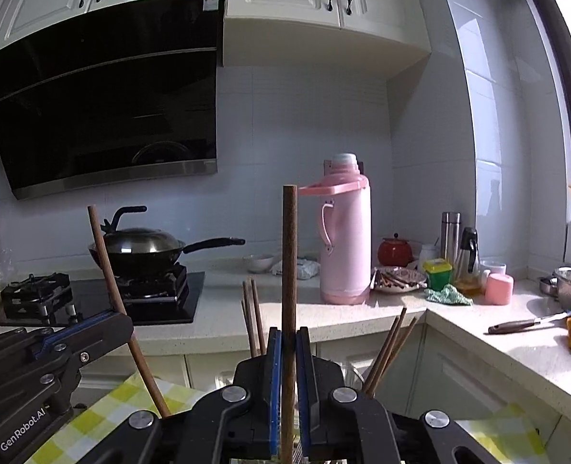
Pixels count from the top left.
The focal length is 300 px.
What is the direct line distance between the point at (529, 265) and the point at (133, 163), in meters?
~1.485 meters
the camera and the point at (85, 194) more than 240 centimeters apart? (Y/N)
N
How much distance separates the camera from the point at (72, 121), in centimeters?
~77.0 centimeters
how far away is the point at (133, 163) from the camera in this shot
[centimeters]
~92.6 centimeters
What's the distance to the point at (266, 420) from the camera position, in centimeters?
~6.8 centimeters
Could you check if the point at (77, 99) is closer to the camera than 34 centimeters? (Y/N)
N
